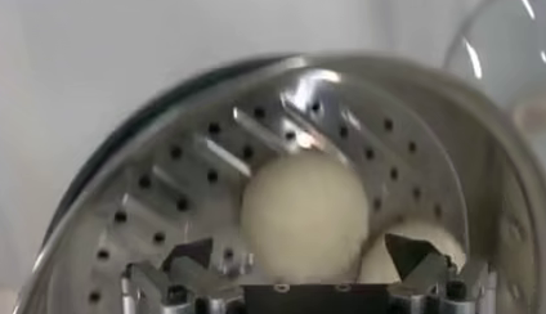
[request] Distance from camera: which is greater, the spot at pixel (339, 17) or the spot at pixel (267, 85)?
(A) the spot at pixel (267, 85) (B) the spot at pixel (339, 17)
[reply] (B) the spot at pixel (339, 17)
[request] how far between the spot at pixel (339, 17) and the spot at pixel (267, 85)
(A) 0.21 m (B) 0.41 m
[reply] (A) 0.21 m
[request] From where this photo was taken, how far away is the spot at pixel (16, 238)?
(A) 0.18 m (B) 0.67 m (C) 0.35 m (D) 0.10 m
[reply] (C) 0.35 m
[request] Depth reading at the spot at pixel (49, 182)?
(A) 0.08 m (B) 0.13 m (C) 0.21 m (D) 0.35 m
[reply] (D) 0.35 m
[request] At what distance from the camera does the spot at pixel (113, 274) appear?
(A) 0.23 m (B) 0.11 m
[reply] (A) 0.23 m
